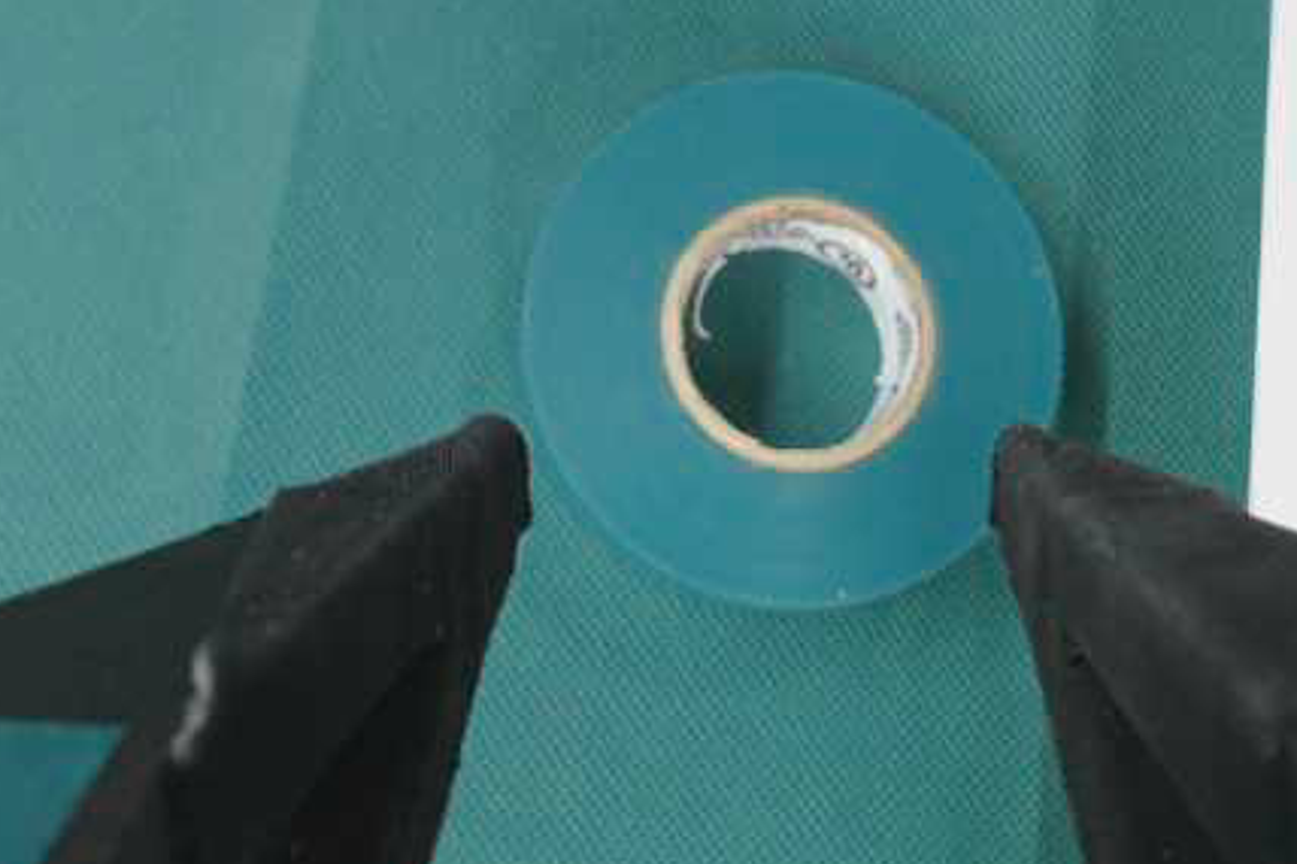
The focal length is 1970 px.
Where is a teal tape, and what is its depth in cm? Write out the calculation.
Location: (786, 147)
Opposite edges: (655, 566), (919, 109)
Span in the image = √((919 − 655)² + (566 − 109)²) = 528 px
Real span ≈ 7.1 cm
Distance from the camera = focal length × real span ÷ span in the image = 1970 × 7.1 ÷ 528 = 26.5 cm
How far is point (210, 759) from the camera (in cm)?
8.7
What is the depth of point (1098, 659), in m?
0.128
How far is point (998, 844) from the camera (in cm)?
27.1
